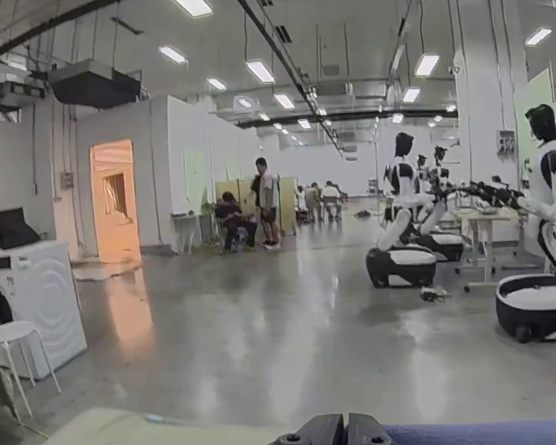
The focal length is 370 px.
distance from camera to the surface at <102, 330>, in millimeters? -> 3048 millimeters
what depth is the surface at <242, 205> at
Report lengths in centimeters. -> 719.5 centimeters
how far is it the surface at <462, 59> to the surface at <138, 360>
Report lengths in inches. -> 235.0 inches
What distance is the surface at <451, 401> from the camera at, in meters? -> 1.521 meters
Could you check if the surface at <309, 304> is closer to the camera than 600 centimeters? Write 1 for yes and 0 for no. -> 1
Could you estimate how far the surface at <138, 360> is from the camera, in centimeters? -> 239.6 centimeters
